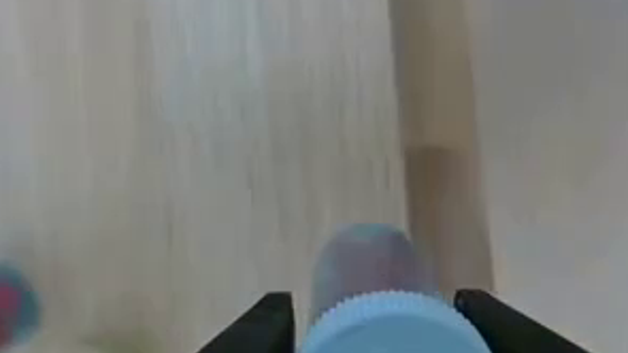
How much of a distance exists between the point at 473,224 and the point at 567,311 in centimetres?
3.9

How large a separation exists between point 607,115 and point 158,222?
0.125 meters

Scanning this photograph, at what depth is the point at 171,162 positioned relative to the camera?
166mm

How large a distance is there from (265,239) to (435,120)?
65mm

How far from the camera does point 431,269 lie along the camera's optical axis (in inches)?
8.21

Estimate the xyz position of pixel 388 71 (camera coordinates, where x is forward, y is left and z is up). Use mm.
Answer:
(154, -16, 23)

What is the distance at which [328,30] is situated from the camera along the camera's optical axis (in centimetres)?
15.4

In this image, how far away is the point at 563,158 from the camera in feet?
0.645

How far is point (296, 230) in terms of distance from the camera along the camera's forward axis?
0.165 m

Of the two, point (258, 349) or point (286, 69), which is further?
point (286, 69)

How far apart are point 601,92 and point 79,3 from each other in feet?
0.453

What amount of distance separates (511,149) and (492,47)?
1.16 inches

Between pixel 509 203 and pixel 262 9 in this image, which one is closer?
pixel 262 9

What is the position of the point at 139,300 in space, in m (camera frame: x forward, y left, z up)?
(0.175, 0.045, -0.032)

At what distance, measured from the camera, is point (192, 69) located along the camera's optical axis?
160mm

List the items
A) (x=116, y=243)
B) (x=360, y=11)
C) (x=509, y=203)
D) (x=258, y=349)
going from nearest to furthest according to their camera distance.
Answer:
(x=258, y=349)
(x=360, y=11)
(x=116, y=243)
(x=509, y=203)

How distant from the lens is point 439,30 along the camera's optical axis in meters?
0.194

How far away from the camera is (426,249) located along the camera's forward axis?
20.8 centimetres

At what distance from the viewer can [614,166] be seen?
7.68 inches

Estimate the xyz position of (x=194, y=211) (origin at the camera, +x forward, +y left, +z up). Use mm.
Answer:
(168, 29, -9)

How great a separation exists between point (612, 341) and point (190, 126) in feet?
0.460

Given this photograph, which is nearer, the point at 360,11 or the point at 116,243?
the point at 360,11

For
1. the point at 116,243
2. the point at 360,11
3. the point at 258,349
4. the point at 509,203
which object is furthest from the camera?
the point at 509,203
